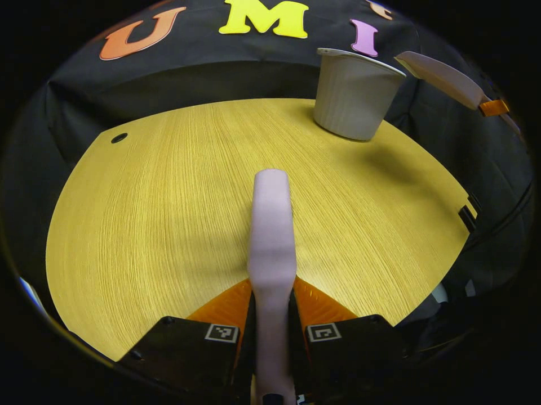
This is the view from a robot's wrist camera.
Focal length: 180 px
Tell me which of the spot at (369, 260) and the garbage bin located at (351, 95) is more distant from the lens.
The garbage bin located at (351, 95)
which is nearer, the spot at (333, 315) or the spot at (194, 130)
The spot at (333, 315)
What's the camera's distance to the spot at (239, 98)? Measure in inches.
20.0in
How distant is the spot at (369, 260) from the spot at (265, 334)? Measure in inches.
6.2in
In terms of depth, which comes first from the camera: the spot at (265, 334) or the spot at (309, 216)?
The spot at (265, 334)
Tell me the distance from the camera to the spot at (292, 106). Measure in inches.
18.7in
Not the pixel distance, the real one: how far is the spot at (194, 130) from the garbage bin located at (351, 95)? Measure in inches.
13.3in
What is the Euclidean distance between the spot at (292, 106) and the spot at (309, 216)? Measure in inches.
17.2in
